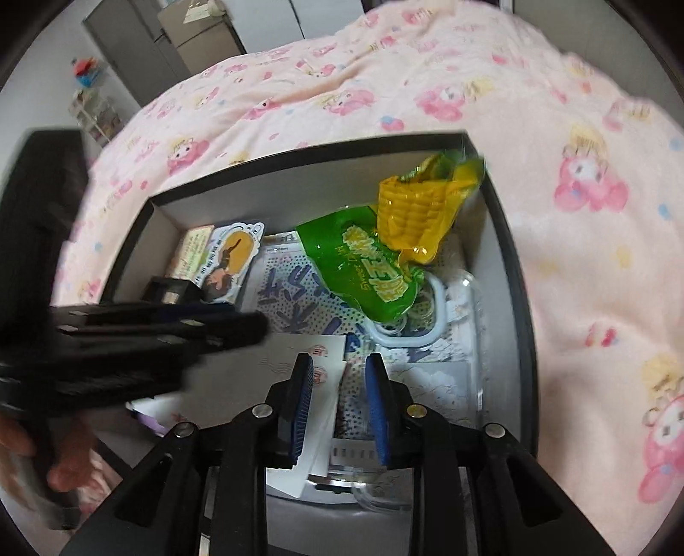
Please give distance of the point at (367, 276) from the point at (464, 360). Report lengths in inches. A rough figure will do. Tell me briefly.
approx 3 inches
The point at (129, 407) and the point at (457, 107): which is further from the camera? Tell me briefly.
It's the point at (457, 107).
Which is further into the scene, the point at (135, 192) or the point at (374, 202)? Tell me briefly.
Looks like the point at (135, 192).
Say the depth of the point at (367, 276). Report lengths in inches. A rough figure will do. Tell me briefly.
Its depth is about 6 inches.
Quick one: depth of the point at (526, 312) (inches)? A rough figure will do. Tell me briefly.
Somewhere near 3 inches.
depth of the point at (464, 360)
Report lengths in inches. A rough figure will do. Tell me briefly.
I'd say 5 inches.
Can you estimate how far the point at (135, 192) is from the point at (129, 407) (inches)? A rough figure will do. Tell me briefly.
My estimate is 16 inches.
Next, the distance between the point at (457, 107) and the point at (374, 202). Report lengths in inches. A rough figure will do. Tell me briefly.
6 inches or so.
